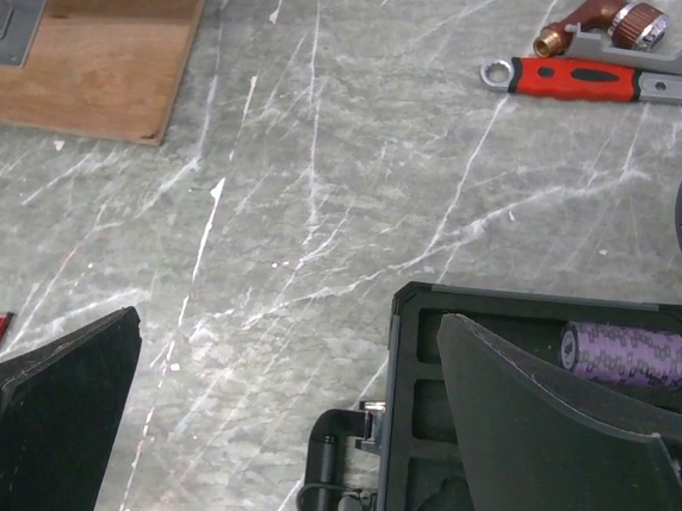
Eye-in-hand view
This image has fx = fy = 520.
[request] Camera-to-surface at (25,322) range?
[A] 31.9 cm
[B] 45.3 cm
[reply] [B]
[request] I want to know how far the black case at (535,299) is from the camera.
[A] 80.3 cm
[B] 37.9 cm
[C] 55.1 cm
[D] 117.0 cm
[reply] [B]
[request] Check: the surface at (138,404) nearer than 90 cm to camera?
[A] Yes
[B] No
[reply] [A]
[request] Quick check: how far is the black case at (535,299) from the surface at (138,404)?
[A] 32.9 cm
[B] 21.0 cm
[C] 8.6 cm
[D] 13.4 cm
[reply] [A]
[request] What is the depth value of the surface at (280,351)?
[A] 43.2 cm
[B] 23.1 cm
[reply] [A]
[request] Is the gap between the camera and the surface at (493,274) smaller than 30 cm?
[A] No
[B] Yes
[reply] [A]
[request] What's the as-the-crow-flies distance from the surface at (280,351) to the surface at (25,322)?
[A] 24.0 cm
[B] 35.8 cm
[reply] [A]
